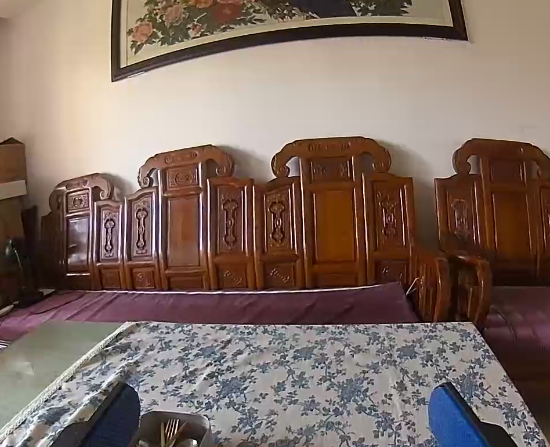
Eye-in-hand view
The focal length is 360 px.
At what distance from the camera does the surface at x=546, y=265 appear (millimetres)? around 1263 mm
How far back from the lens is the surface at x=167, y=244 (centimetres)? around 170.0 cm
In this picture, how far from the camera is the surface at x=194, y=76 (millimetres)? around 1669 mm
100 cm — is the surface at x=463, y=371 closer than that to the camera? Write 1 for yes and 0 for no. 1
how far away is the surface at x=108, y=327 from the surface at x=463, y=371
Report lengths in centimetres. around 97.2 cm
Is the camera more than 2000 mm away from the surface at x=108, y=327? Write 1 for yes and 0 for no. 0
